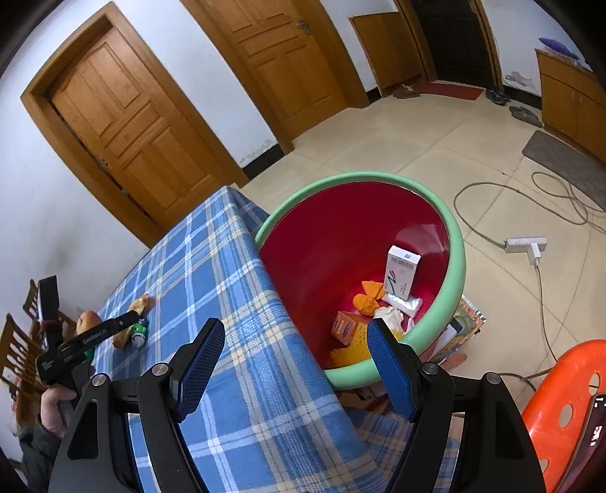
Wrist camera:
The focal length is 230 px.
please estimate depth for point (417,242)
approximately 29.4 cm
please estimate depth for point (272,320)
approximately 18.3 cm
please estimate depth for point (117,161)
approximately 135.7 cm
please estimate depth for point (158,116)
approximately 129.6 cm
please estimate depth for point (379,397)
approximately 31.9 cm
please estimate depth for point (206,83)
approximately 116.6 cm
